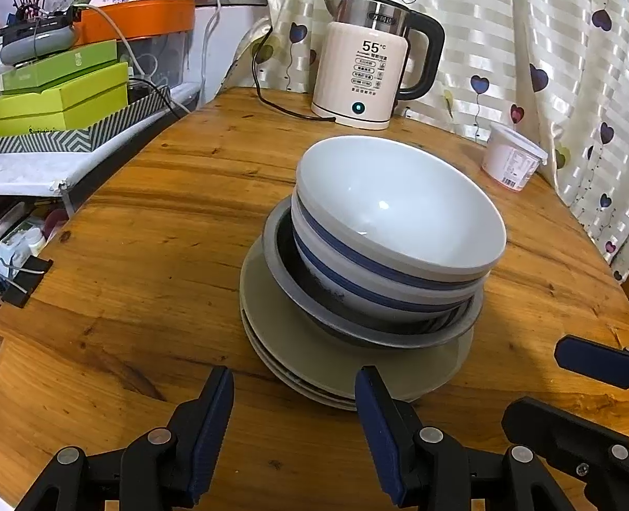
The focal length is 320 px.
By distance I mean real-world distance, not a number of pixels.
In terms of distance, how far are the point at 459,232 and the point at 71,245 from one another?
0.973ft

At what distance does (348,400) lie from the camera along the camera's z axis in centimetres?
14.7

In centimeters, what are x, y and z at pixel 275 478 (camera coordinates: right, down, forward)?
(-1.8, 11.1, 13.0)

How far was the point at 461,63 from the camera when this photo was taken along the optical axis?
1.873 ft

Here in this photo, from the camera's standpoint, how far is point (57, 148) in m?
0.341

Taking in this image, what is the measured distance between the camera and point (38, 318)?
0.534ft

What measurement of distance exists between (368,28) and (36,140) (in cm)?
54.3

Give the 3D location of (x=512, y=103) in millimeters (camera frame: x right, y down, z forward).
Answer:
(482, -383, 602)

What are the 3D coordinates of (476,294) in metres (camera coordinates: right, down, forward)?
(0.090, 0.019, 0.160)

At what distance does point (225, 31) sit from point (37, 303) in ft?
2.260

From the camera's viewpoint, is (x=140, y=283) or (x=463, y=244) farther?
(x=140, y=283)

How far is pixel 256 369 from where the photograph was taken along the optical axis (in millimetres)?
175

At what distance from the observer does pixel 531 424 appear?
8.2 centimetres

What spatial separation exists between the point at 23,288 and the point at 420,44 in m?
0.671

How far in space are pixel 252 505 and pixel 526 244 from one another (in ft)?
1.349

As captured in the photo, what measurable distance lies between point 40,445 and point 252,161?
1.110ft

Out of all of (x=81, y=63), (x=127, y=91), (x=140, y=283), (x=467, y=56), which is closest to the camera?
(x=140, y=283)

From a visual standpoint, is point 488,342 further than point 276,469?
Yes

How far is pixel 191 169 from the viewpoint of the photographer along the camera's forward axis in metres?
0.326

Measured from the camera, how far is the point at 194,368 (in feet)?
0.549

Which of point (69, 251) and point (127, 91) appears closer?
point (69, 251)

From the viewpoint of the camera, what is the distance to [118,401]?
14.1 centimetres

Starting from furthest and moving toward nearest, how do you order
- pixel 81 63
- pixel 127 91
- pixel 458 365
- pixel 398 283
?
1. pixel 127 91
2. pixel 81 63
3. pixel 458 365
4. pixel 398 283
